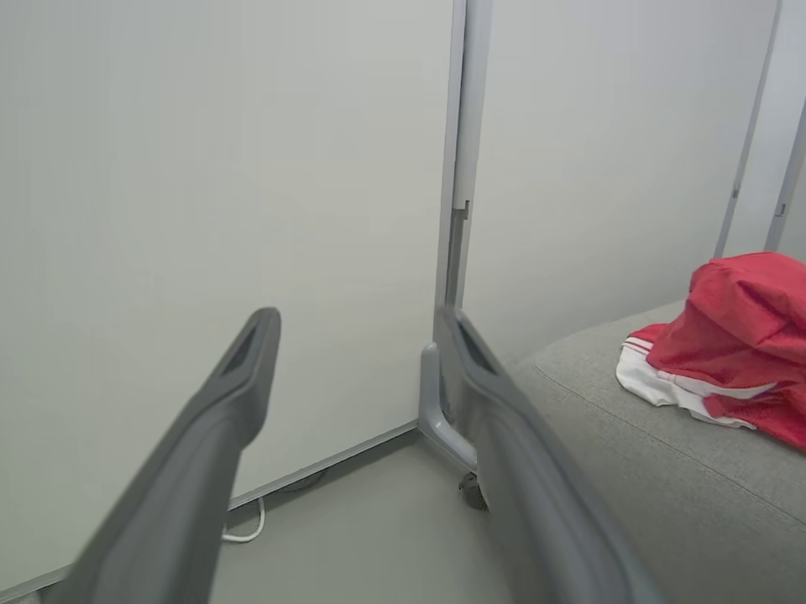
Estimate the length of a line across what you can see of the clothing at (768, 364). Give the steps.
True span ≈ 15.9 cm
Endpoints: (749, 427), (801, 263)
Span in pixels = √((801 − 749)² + (427 − 263)²) = 172 px
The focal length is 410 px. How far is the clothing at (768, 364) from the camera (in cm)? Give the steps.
Distance from the camera = focal length × true span / span in pixels = 410 × 15.9 / 172 = 37.9 cm
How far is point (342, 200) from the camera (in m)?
0.60
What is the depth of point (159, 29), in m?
0.43
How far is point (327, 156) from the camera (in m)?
0.57
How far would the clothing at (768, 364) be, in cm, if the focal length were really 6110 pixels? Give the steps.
Distance from the camera = focal length × true span / span in pixels = 6110 × 15.9 / 172 = 564.8 cm
